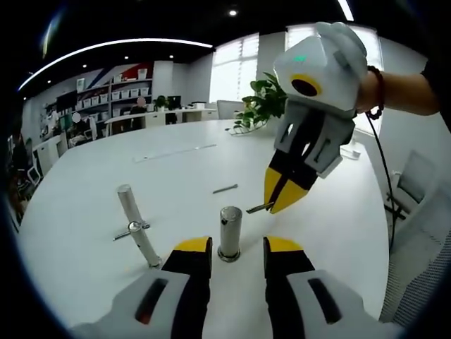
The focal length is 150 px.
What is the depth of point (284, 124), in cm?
15.3
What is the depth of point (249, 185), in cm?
29.7
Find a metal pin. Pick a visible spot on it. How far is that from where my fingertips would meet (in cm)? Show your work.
Where the fingertips would meet: at (238, 242), depth ≈ 11.6 cm
Metal pin: at (230, 227), depth ≈ 12.4 cm
Ahead = object depth − fingertip depth = 12.4 − 11.6 = 0.8 cm
Right of the fingertips ≈ -0.7 cm
Down from the fingertips ≈ -1.0 cm
Total distance = √(ahead² + right² + down²) = √(0.8² + (-0.7)² + (-1.0)²) = 1.5 cm
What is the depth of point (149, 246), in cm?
10.8
